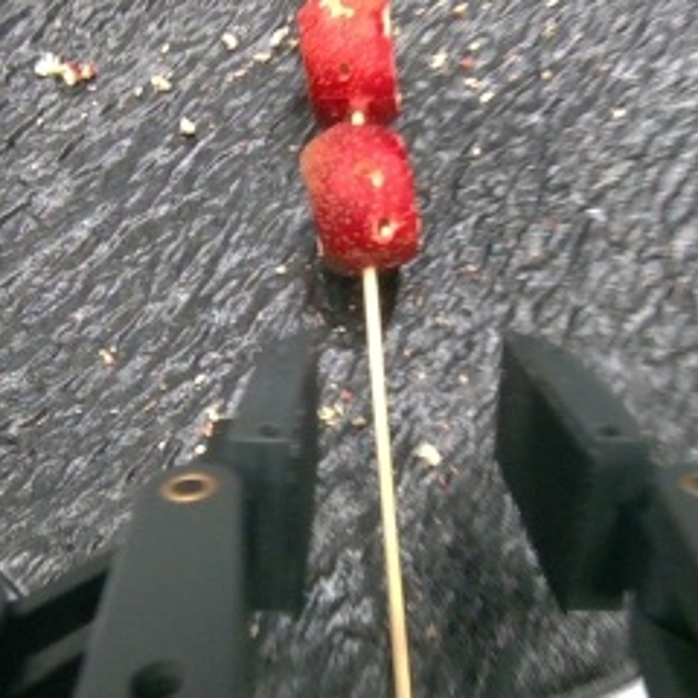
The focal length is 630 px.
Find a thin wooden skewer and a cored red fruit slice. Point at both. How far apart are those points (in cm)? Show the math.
Thin wooden skewer: pixel (399, 661), depth: about 10.5 cm
Cored red fruit slice: pixel (353, 161), depth: about 11.0 cm
Offset in the image plane: about 8.5 cm
Depth offset = 11.0 - 10.5 = 0.5 cm
Total distance = sqrt(offset in the image plane^2 + depth offset^2) = sqrt(8.5^2 + 0.5^2) = 8.5 cm
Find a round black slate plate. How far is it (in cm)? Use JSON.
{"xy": [97, 269], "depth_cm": 13.6}
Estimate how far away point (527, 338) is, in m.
0.098
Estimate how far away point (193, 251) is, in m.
0.142
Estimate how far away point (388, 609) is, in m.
0.110
